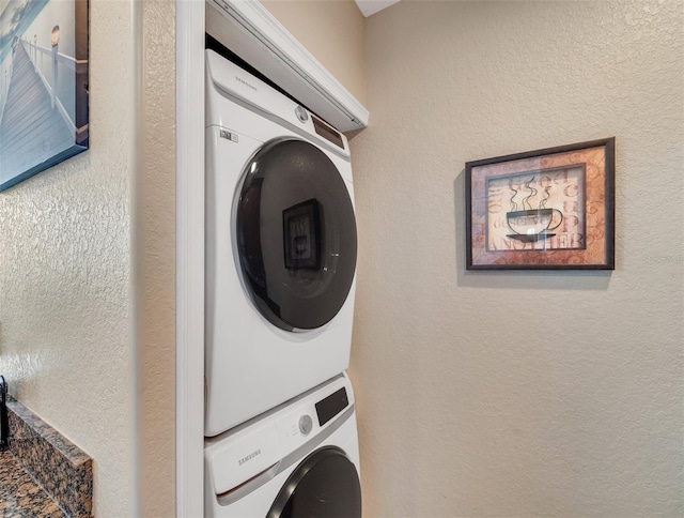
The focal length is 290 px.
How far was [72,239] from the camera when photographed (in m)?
0.64

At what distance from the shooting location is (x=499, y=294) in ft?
3.48

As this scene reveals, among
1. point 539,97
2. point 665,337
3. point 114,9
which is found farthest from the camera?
point 539,97

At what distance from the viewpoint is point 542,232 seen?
98 cm

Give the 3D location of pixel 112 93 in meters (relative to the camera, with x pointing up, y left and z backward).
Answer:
(0.31, 0.43, -0.53)

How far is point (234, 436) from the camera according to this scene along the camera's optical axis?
0.68 m

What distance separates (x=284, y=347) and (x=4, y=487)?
30.0 inches

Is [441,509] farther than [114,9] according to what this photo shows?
Yes

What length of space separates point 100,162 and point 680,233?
1470 mm

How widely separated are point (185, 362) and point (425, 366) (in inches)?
37.5

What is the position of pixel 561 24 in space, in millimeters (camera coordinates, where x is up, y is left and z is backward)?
(789, -739, -964)

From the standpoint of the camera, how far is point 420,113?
1.21 meters

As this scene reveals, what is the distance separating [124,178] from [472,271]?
109 centimetres

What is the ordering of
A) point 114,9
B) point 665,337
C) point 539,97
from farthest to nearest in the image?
1. point 539,97
2. point 665,337
3. point 114,9

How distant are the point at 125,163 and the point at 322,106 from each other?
0.81 metres

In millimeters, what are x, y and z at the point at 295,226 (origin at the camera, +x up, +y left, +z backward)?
(89, 127, -783)

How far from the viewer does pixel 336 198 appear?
953 mm

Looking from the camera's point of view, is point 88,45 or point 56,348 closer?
point 88,45

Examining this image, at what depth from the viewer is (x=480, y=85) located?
3.59 feet

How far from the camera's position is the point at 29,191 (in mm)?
791

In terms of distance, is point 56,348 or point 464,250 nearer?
point 56,348

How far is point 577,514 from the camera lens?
0.93 meters

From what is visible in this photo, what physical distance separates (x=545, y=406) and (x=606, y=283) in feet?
1.50
